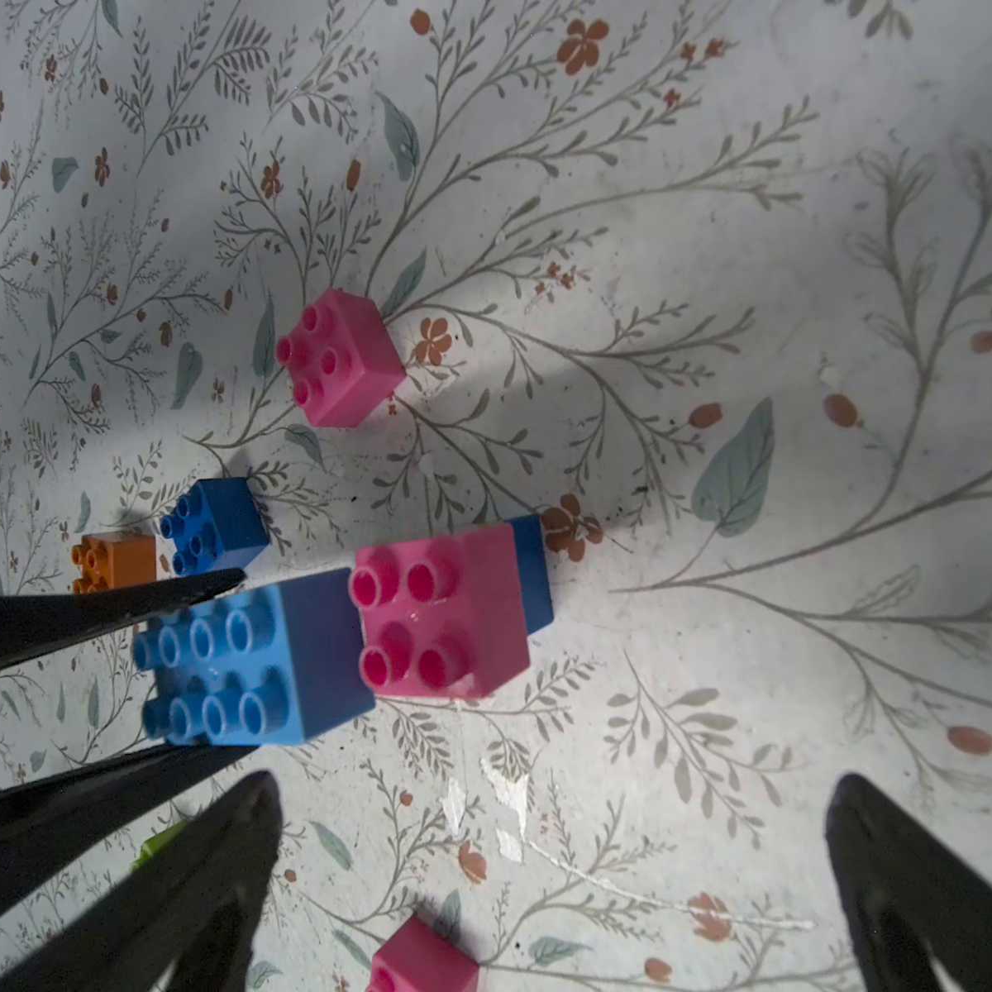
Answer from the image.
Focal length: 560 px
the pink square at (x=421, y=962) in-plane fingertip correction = Left by 0.048 m / down by 0.132 m.
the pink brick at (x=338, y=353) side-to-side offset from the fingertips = Left by 0.072 m.
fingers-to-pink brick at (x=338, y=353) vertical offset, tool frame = Up by 0.044 m.
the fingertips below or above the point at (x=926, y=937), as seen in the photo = Above.
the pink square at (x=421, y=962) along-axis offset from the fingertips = 0.039 m.
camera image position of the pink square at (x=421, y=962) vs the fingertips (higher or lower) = Lower.
